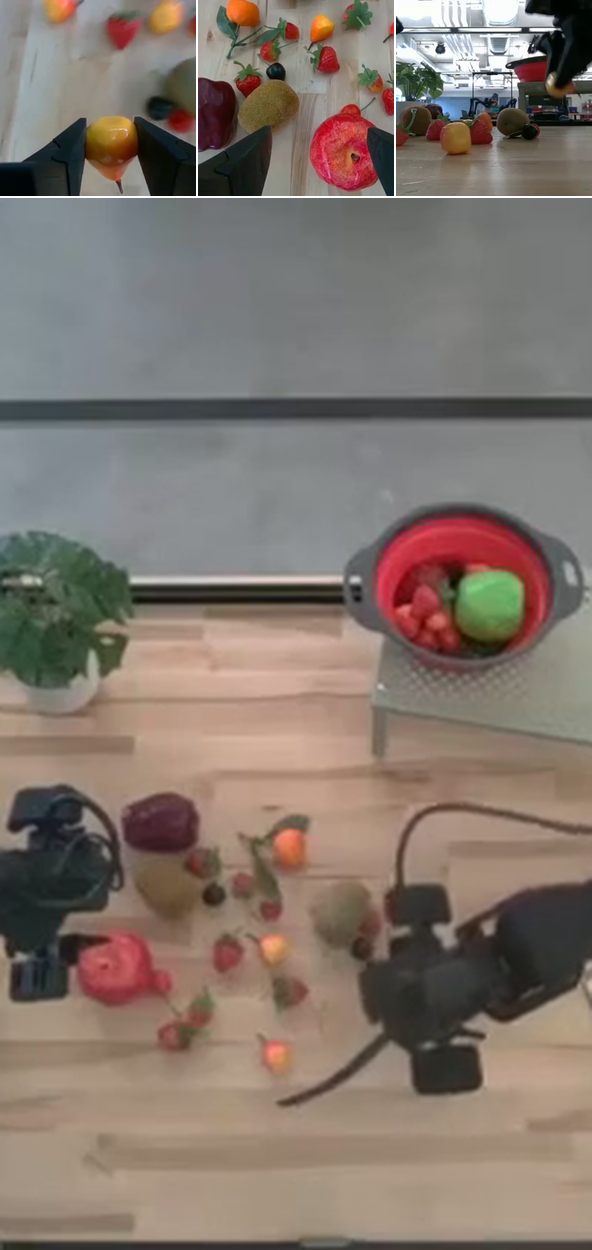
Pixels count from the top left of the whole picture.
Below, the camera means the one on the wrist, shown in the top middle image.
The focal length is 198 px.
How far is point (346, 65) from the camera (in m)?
0.269
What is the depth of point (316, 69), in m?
0.269
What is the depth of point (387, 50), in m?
0.270
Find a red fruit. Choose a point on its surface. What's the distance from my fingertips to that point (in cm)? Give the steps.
Where the fingertips would meet: pixel (320, 134), depth ≈ 11.0 cm
Red fruit: pixel (342, 150), depth ≈ 18.4 cm
Forward = object depth - fingertip depth = 18.4 - 11.0 = 7.4 cm
Right of the fingertips ≈ 2.7 cm
Down from the fingertips ≈ 2.8 cm
Straight-line distance = √(forward² + right² + down²) = √(7.4² + 2.7² + 2.8²) = 8.4 cm
